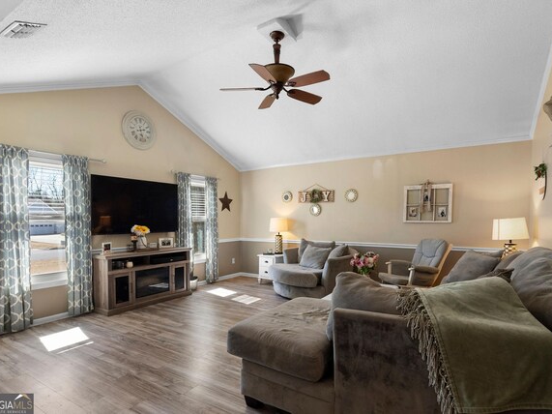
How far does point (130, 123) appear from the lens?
489cm

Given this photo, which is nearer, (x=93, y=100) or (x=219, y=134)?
(x=93, y=100)

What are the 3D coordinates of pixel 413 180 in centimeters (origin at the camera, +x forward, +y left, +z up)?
(501, -238, 46)

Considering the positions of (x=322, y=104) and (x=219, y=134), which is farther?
(x=219, y=134)

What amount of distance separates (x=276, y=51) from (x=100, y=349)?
3.61 metres

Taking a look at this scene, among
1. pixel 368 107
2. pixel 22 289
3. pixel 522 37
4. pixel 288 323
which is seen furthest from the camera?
pixel 368 107

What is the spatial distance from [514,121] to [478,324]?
4.06 metres

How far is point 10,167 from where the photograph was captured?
11.7ft

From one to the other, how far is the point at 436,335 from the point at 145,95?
551 centimetres

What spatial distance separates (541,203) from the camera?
3.36 meters

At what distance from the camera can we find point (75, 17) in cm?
243

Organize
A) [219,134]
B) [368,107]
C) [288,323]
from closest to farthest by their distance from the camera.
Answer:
[288,323] → [368,107] → [219,134]

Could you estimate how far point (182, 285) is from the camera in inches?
204

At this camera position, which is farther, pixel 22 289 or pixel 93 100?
pixel 93 100

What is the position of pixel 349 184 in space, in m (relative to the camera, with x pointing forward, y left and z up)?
(5.66, -1.44, 0.44)

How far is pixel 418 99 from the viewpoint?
13.3 feet

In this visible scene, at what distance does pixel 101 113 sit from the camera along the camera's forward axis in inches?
178

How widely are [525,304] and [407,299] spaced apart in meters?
0.63

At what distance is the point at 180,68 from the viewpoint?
4.45 m

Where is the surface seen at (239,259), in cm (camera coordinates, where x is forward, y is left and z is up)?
(704, 88, -127)

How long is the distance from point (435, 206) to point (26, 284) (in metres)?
5.91

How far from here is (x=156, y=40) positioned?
10.8 ft

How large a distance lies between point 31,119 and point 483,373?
16.9 ft
